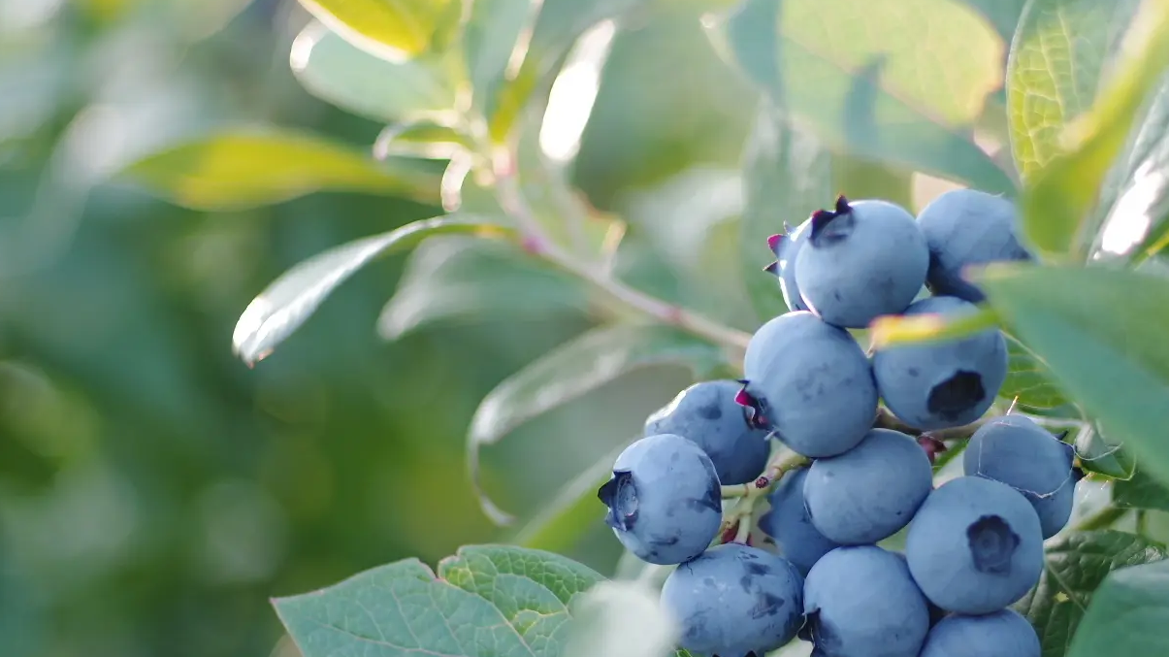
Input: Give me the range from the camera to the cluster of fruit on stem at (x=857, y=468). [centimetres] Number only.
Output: 23.6
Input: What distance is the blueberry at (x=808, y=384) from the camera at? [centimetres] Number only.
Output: 23.3
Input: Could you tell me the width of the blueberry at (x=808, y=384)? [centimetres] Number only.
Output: 1.6
